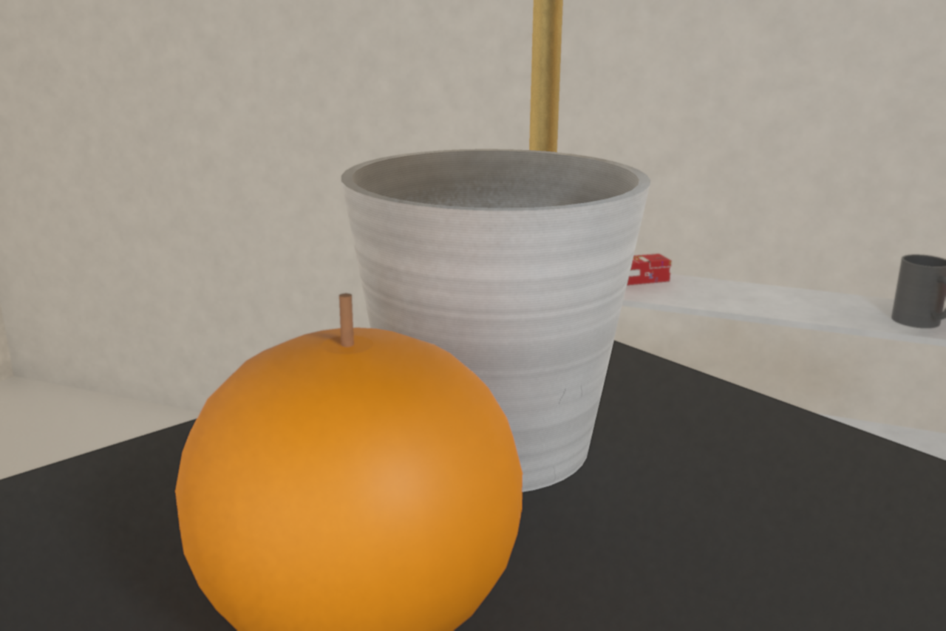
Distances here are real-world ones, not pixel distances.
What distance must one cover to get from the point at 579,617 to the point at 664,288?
4.791 ft

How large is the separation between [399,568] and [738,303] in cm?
146.8

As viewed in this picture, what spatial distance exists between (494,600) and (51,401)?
3.530m

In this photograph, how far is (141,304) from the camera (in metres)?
3.232

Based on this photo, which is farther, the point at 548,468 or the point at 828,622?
the point at 548,468

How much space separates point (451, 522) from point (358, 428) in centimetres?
2.3

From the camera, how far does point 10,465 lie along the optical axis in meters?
2.921

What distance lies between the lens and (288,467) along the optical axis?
0.157 meters

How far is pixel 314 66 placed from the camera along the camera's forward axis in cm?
269.9

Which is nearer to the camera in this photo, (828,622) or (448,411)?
(448,411)

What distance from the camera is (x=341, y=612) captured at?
0.159 meters

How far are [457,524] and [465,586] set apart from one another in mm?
13

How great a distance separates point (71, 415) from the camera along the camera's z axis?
128.35 inches

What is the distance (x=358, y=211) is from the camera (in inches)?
9.08

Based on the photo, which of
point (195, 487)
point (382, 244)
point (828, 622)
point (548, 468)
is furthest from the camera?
point (548, 468)

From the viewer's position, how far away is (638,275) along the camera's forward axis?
163.6cm

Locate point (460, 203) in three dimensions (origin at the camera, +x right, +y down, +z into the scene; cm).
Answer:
(-0.4, -3.5, 28.7)

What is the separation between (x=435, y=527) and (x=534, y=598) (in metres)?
0.058

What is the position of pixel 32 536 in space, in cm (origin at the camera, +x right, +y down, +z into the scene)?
(-11.0, 5.5, 22.9)

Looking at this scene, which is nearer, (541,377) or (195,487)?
(195,487)

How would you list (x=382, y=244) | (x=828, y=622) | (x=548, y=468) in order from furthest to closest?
(x=548, y=468), (x=382, y=244), (x=828, y=622)

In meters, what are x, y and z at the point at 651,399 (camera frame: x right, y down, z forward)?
(0.060, 0.028, 0.307)

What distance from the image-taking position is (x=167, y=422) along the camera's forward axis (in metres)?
3.217
